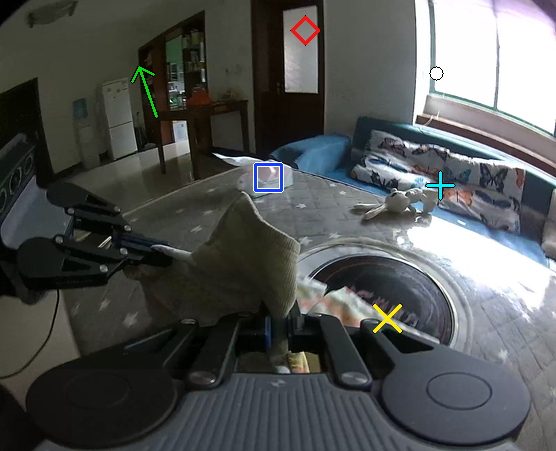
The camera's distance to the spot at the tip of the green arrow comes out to 3.135 meters.
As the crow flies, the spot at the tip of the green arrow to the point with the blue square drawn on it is 4.517 meters.
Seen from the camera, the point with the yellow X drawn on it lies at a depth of 0.313 meters.
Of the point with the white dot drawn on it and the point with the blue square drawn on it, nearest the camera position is the point with the blue square drawn on it.
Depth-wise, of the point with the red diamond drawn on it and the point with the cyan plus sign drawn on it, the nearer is the point with the cyan plus sign drawn on it.
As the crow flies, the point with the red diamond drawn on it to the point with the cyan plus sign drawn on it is 1.853 meters.
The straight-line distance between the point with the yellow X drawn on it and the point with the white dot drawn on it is 2.477 meters.
